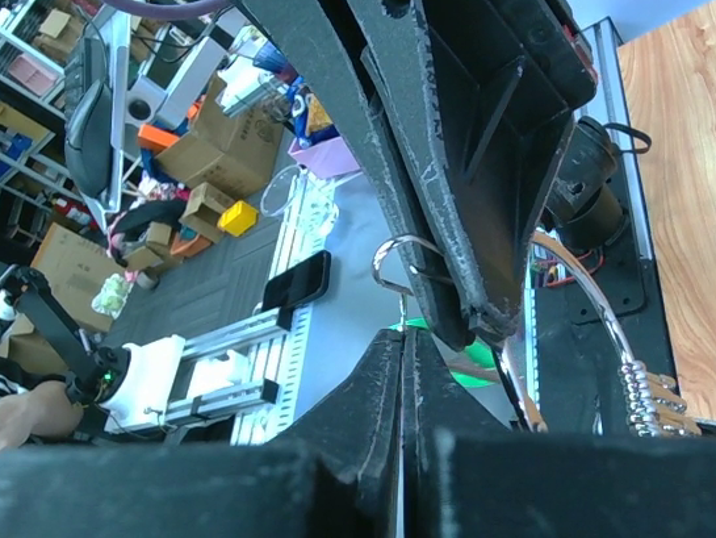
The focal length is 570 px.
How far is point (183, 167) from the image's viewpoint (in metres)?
3.019

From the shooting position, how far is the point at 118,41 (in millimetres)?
486

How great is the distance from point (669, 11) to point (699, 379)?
1.555 feet

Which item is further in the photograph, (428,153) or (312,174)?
(312,174)

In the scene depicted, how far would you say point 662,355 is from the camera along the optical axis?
17.52 inches

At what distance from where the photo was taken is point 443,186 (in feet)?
0.414

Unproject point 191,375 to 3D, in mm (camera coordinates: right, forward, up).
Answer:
(-277, 968, -179)

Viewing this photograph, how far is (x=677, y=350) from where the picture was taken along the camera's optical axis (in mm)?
440

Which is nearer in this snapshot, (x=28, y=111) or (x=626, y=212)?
(x=626, y=212)

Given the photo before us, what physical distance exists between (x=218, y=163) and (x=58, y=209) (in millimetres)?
1943

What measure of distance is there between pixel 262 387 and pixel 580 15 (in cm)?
63.4

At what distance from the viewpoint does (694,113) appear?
0.532 meters

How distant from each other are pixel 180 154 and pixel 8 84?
1.691 meters

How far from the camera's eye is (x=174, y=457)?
0.114ft

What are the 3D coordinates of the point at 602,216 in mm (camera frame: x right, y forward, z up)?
(222, 493, 48)

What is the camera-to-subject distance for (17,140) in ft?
13.532

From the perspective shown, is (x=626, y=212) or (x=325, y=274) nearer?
(x=626, y=212)

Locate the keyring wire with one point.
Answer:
[388, 258]
